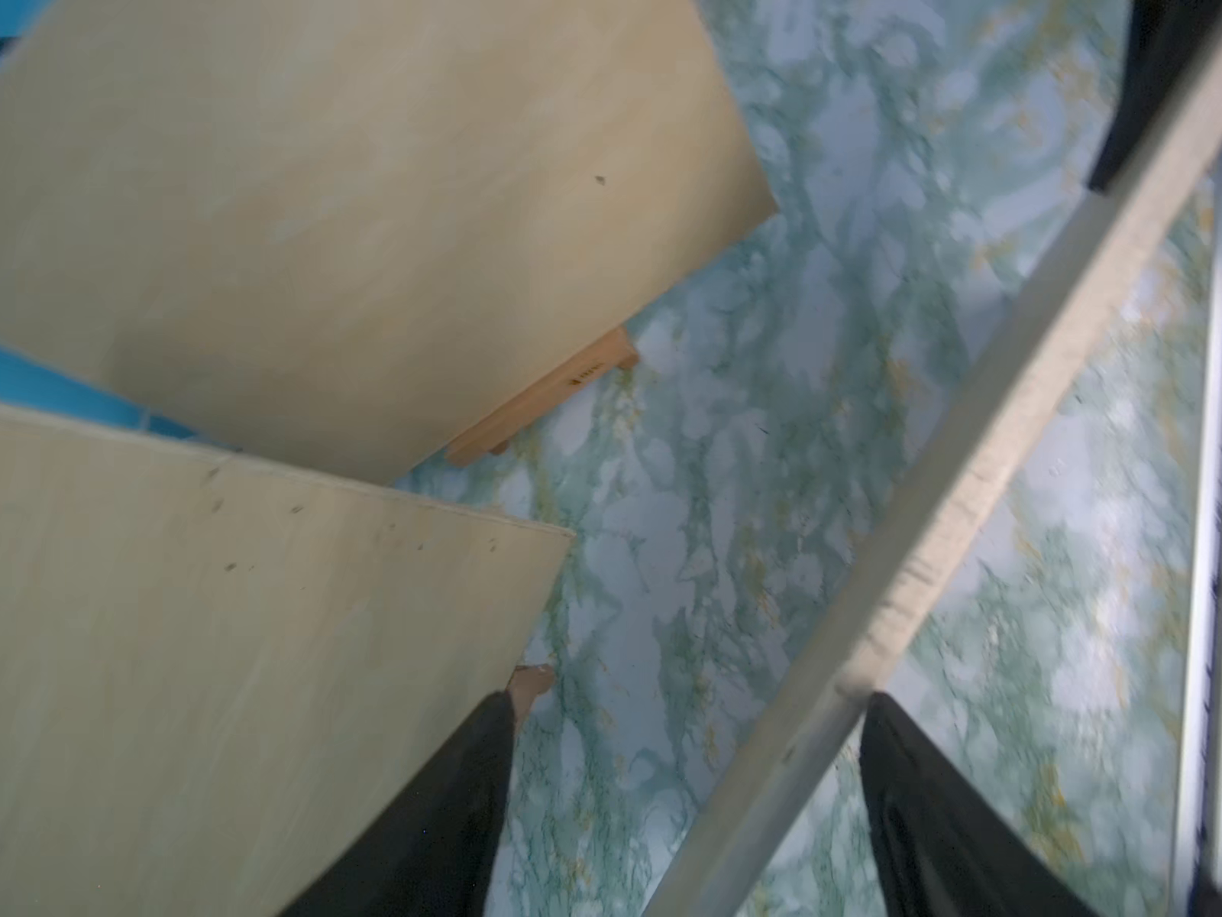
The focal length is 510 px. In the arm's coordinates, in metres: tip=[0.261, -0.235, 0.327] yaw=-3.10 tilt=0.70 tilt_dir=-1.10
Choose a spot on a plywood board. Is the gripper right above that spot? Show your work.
Plywood board: pixel (216, 635)
Spot straight below the gripper: (814, 569)
Error right in the image ~ -0.102 m
Error up in the image ~ 0.011 m, after correcting for the viewing angle (in raw pixels, the point is below the landing spot)
Image right, in the arm's axes = (cos(yaw), sin(yaw)) = (cos(-3.10), sin(-3.10)) = (-0.999, -0.042)
Image up, in the arm's axes = (-sin(yaw), cos(yaw)) = (0.042, -0.999)
Move = error right * image right + error up * image up = -0.102 * (-0.999, -0.042) + 0.011 * (0.042, -0.999) = (0.102, -0.007) m
Target = tip + move = (0.261, -0.235) + (0.102, -0.007) = (0.363, -0.242) m
Distance to move = sqrt(0.102**2 + (-0.007)**2) = 0.102 m
Lined up (within 0.02 m)? 0.102 >= 0.02, so no
